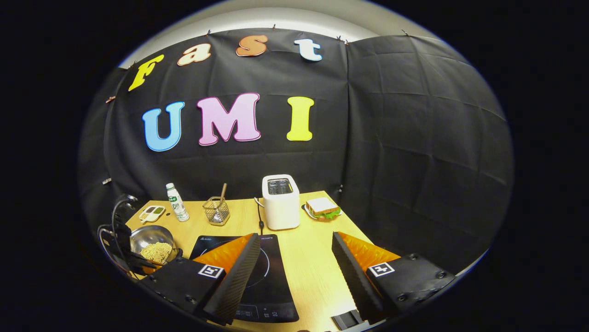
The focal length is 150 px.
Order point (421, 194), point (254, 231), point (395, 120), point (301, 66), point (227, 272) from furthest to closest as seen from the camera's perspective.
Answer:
1. point (301, 66)
2. point (395, 120)
3. point (421, 194)
4. point (254, 231)
5. point (227, 272)

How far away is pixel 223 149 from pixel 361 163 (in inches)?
35.12

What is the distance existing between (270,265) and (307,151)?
786mm

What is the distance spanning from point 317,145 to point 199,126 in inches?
29.87

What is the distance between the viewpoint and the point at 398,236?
0.677 metres

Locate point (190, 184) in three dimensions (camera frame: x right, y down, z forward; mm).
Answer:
(-662, 108, 768)

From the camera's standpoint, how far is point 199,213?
58.8cm

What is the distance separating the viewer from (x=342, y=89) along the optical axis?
36.16 inches

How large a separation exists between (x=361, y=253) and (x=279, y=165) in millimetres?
848

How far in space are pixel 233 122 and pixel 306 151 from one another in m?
0.500

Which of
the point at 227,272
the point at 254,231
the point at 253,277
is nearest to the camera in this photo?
the point at 227,272

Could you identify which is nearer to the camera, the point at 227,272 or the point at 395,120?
the point at 227,272

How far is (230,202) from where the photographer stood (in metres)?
0.719

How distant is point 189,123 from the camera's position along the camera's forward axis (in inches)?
26.13

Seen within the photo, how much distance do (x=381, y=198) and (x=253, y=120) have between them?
958 millimetres

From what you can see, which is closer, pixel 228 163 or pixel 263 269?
pixel 263 269

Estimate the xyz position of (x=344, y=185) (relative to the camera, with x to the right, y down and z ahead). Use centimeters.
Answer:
(38.2, 13.4, 108.2)

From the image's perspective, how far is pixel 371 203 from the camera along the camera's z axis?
0.884 meters

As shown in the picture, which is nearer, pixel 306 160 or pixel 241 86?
pixel 241 86

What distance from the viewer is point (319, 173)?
1.019 m

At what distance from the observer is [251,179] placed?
0.883 metres

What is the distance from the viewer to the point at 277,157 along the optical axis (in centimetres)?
89.9

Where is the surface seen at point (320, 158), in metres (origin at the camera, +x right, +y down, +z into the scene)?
(0.174, -0.084, 0.994)
